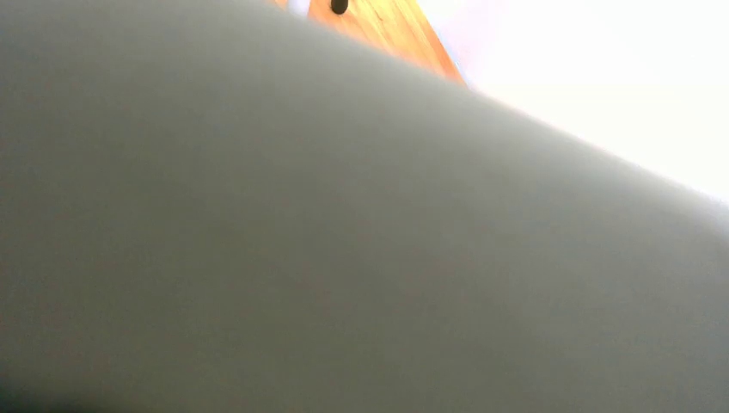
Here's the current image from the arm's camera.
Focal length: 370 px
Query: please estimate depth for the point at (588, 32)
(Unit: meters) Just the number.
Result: 0.383
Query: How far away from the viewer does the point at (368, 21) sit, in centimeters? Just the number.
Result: 45.2
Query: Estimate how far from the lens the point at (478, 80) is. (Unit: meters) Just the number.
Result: 0.490
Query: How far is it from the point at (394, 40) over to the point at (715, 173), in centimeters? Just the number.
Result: 35.6
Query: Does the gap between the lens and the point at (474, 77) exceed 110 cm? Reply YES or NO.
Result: NO
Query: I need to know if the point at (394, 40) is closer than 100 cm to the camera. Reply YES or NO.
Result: YES
